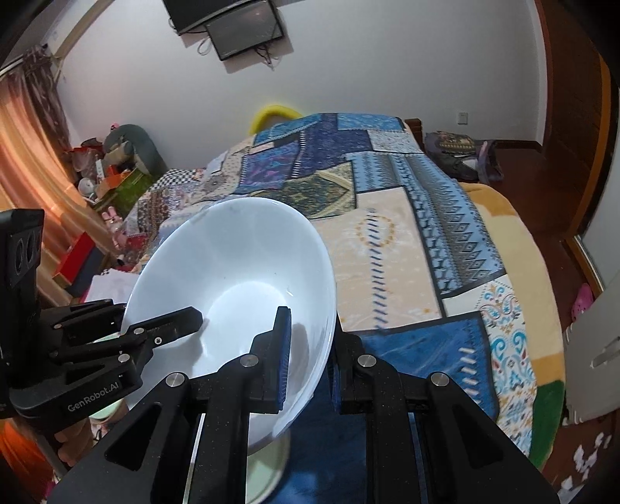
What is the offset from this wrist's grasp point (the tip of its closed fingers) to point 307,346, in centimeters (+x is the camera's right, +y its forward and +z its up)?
(0.1, -1.2, -0.9)

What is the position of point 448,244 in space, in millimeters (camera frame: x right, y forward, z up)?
(175, 252, 16)

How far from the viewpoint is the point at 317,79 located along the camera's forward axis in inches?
44.04

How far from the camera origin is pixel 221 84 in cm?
112.7

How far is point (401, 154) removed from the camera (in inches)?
19.07

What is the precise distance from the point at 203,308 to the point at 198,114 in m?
1.604

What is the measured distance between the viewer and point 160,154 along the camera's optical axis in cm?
146.7

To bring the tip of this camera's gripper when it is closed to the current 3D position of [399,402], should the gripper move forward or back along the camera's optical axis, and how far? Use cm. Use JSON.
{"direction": "back", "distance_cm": 7.3}

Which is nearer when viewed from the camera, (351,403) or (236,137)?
(351,403)

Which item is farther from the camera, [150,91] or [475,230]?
[150,91]

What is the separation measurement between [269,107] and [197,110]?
490 millimetres

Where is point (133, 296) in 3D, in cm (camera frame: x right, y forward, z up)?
(-12.1, 13.8, -2.7)

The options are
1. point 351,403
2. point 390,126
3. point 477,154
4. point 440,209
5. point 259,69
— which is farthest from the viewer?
point 259,69

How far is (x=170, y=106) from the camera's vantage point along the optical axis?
1.193 meters

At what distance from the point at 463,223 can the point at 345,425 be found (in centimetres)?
25.8

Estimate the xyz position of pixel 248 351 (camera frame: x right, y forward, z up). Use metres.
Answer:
(-0.034, 0.138, -0.058)

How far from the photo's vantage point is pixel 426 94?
1.100 m

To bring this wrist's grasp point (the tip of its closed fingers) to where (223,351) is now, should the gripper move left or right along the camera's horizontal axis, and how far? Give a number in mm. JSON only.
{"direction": "left", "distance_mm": 53}

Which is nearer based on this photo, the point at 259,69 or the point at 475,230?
the point at 475,230

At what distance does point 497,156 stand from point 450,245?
1384 millimetres

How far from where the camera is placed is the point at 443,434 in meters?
0.042

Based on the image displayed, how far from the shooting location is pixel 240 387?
0.210 ft

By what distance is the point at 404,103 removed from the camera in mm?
1176

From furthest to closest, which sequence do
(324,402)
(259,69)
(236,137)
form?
(236,137), (259,69), (324,402)

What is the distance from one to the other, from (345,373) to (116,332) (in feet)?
0.522

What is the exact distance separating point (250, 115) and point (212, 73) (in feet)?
1.285

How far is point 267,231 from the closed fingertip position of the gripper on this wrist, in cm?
6.1
